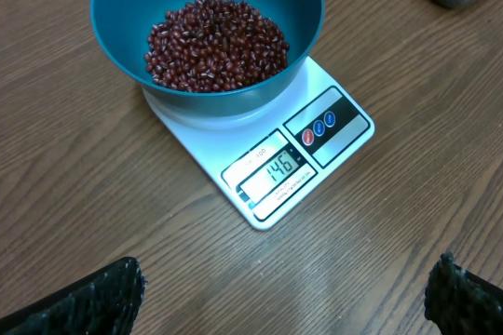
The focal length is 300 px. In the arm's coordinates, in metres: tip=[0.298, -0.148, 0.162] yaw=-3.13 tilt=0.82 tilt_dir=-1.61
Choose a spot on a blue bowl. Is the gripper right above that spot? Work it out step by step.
Blue bowl: at (123, 18)
Going straight down, the gripper lands at: (278, 280)
Gap right in the image ≈ -0.131 m
Gap up in the image ≈ 0.195 m
Image right, in the arm's axes = (cos(yaw), sin(yaw)) = (cos(-3.13), sin(-3.13)) = (-1.000, -0.012)
Image up, in the arm's axes = (-sin(yaw), cos(yaw)) = (0.012, -1.000)
Move = gap right · image right + gap up · image up = -0.131 · (-1.000, -0.012) + 0.195 · (0.012, -1.000) = (0.133, -0.193) m
New position = tip + move = (0.298, -0.148) + (0.133, -0.193) = (0.431, -0.341) m
Distance to move = √(0.133² + (-0.193)²) = 0.234 m
Lined up (within 0.02 m)? 0.234 ≥ 0.02, so no
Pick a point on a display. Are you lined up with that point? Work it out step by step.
Display: at (280, 167)
Going straight down, the gripper lands at: (278, 280)
Gap right in the image ≈ 0.000 m
Gap up in the image ≈ 0.095 m
Image right, in the arm's axes = (cos(yaw), sin(yaw)) = (cos(-3.13), sin(-3.13)) = (-1.000, -0.012)
Image up, in the arm's axes = (-sin(yaw), cos(yaw)) = (0.012, -1.000)
Move = gap right · image right + gap up · image up = 0.000 · (-1.000, -0.012) + 0.095 · (0.012, -1.000) = (0.001, -0.095) m
New position = tip + move = (0.298, -0.148) + (0.001, -0.095) = (0.299, -0.243) m
Distance to move = √(0.001² + (-0.095)²) = 0.095 m
Lined up (within 0.02 m)? 0.095 ≥ 0.02, so no
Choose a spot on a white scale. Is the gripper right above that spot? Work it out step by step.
White scale: at (269, 150)
Going straight down, the gripper lands at: (278, 280)
Gap right in the image ≈ -0.011 m
Gap up in the image ≈ 0.109 m
Image right, in the arm's axes = (cos(yaw), sin(yaw)) = (cos(-3.13), sin(-3.13)) = (-1.000, -0.012)
Image up, in the arm's axes = (-sin(yaw), cos(yaw)) = (0.012, -1.000)
Move = gap right · image right + gap up · image up = -0.011 · (-1.000, -0.012) + 0.109 · (0.012, -1.000) = (0.012, -0.109) m
New position = tip + move = (0.298, -0.148) + (0.012, -0.109) = (0.310, -0.257) m
Distance to move = √(0.012² + (-0.109)²) = 0.110 m
Lined up (within 0.02 m)? 0.110 ≥ 0.02, so no
